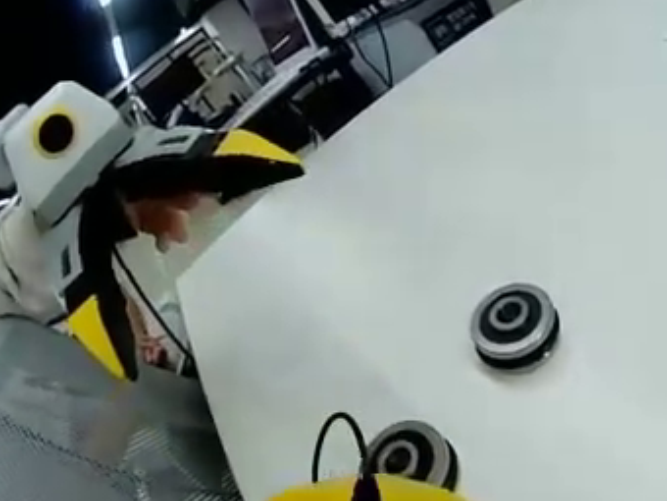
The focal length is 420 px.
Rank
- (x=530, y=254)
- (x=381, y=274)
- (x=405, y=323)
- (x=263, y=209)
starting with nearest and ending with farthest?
(x=530, y=254), (x=405, y=323), (x=381, y=274), (x=263, y=209)

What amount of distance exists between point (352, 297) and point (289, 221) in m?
0.215

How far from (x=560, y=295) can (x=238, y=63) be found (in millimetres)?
4595

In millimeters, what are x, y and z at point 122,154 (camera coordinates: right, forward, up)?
(-133, 235, 63)

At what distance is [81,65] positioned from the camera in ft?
13.363

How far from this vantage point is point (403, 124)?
51.8 cm

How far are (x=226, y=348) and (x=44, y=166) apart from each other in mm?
224

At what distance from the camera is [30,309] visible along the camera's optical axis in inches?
10.90

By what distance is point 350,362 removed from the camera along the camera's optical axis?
251 millimetres

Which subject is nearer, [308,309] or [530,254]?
[530,254]

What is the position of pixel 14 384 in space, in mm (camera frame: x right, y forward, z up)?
(-230, 221, -89)

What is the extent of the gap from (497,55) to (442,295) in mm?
459

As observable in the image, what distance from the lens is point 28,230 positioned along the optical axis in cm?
25.9

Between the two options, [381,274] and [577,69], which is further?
[577,69]

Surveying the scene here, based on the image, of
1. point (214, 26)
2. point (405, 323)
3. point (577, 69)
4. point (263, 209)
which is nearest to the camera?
point (405, 323)

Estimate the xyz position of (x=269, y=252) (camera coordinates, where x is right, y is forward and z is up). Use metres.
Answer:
(-0.070, 0.458, -0.002)

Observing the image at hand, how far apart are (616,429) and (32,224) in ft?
1.246

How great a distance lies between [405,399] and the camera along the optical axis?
0.668 ft

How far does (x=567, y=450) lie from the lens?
0.132 meters

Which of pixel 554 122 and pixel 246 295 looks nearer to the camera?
pixel 554 122

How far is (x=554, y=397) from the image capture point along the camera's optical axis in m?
0.153

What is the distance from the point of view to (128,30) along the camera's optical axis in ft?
13.824

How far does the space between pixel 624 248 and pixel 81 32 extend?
4.970 metres
